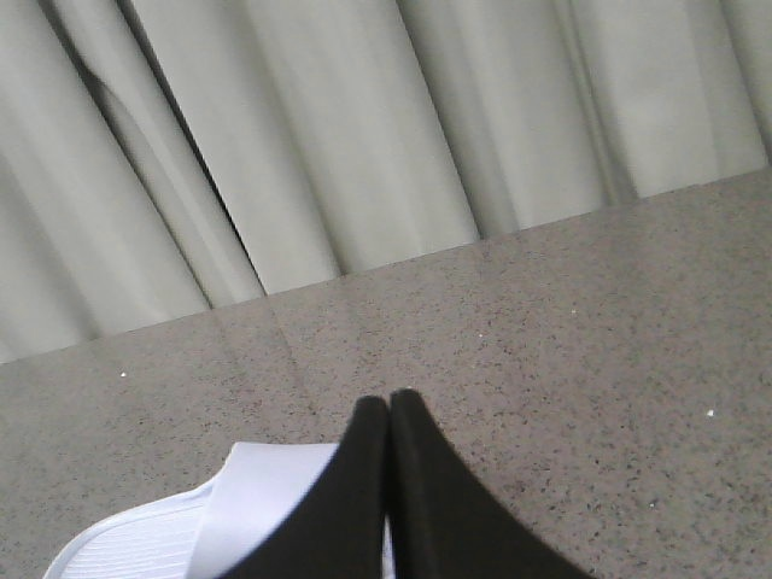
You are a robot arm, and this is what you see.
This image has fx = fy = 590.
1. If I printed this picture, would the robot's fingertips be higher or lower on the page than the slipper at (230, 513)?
higher
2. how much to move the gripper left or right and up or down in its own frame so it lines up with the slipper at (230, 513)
left 0.074 meters, then down 0.132 meters
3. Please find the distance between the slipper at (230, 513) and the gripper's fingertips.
0.197 meters
